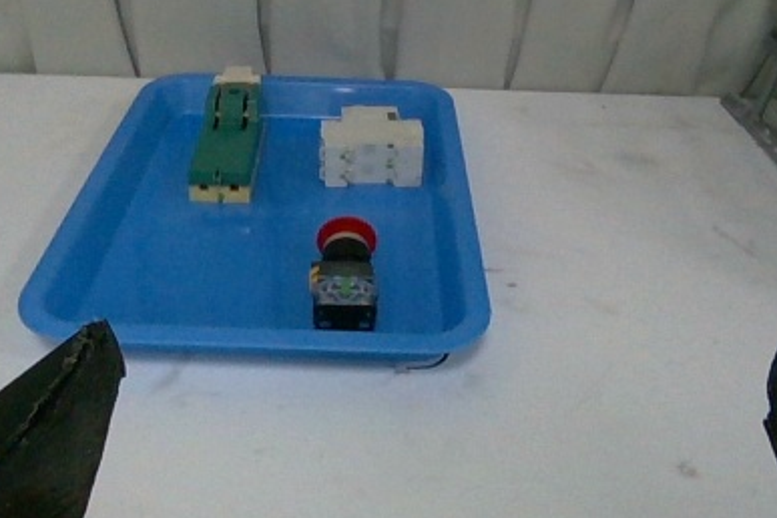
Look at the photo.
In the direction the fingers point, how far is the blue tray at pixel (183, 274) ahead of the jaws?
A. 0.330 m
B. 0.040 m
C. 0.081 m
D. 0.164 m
A
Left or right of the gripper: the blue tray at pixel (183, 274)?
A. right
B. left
B
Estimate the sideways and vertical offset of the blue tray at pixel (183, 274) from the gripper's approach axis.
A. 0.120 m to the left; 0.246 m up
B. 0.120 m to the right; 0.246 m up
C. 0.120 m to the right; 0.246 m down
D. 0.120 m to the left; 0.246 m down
D
